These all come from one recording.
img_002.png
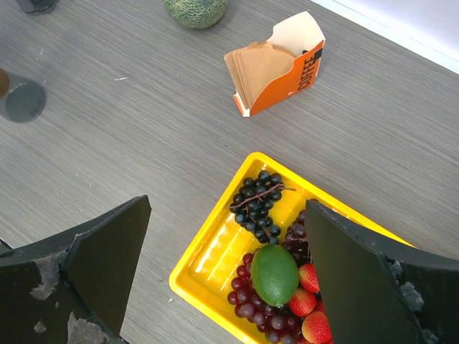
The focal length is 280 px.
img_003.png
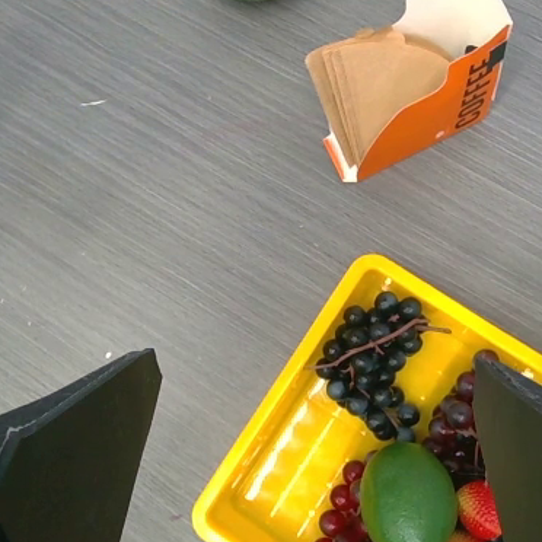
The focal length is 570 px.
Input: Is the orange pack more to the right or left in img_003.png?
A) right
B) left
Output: A)
